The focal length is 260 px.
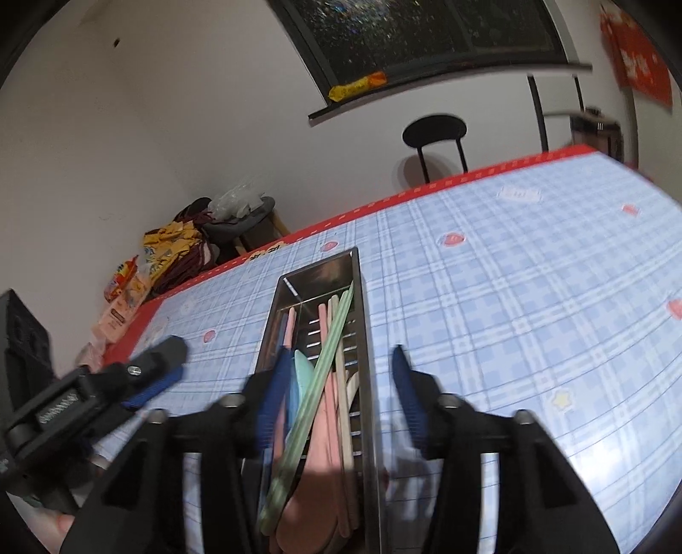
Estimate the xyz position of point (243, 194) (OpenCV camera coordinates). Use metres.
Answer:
(-0.387, -0.357, 0.961)

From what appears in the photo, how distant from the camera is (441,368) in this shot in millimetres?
176

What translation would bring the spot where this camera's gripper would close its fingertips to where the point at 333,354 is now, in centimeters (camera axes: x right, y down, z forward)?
(-0.6, 1.8, 6.8)

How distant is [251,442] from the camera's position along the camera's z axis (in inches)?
2.58

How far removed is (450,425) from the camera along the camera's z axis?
0.07 m

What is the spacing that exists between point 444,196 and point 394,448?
1.137ft

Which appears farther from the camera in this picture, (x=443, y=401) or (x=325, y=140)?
(x=325, y=140)

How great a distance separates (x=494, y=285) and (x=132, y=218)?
1235 millimetres

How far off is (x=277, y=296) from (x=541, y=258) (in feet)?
0.89

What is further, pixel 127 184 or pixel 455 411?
pixel 127 184

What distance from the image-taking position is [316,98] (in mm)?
898

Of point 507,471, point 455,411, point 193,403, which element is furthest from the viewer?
point 193,403

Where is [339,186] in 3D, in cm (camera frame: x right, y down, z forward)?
(-0.1, -44.4, 114.0)

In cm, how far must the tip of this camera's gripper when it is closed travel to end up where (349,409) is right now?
5.6

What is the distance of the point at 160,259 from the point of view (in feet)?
2.65

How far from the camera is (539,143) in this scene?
2.868 feet

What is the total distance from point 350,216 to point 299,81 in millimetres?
854

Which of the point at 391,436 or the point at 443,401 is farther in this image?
the point at 391,436

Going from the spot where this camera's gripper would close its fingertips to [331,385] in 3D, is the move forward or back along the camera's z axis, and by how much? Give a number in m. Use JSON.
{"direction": "forward", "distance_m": 0.047}

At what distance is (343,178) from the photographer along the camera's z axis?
1.12 metres

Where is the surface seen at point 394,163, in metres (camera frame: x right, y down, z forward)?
(0.244, -0.530, 1.058)

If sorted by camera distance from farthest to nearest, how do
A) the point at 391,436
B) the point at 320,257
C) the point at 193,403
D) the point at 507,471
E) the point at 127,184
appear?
the point at 127,184 > the point at 320,257 > the point at 193,403 > the point at 391,436 > the point at 507,471

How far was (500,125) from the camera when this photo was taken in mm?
866

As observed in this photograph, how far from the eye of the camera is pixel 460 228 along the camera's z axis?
0.29 m

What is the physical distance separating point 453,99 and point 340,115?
1.632 feet

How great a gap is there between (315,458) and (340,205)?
1.16 metres

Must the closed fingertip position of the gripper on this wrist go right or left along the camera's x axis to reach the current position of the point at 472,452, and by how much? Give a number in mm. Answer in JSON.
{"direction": "right", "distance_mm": 35}
